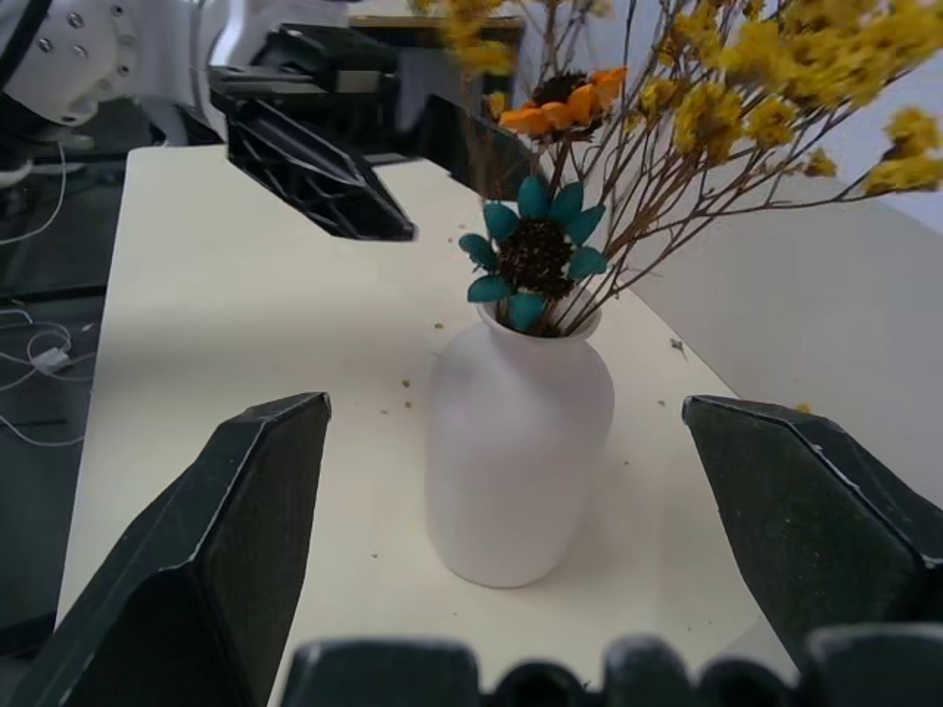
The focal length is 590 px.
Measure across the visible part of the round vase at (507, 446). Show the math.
True size ≈ 7.3 cm
Edge pixels: (427, 441), (599, 453)
Size in the image = √((599 − 427)² + (453 − 441)²) = 172 px
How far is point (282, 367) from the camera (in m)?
0.380
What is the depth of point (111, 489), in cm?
30.1
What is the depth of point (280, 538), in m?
0.075
